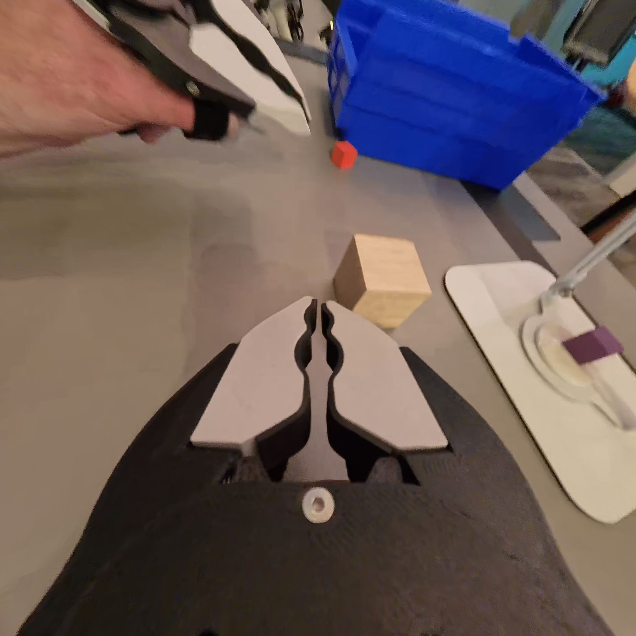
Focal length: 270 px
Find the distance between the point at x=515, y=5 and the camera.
Looks like 381.9 centimetres.
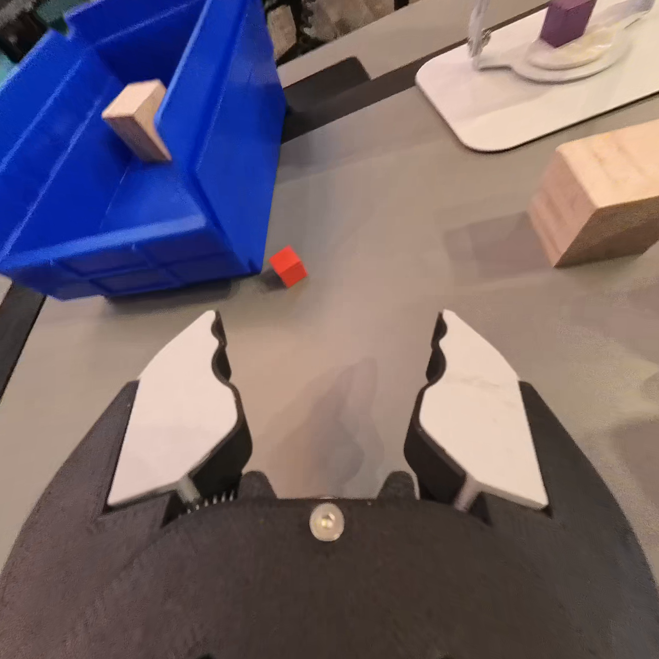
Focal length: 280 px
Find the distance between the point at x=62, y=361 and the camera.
Looks like 26.7 centimetres.
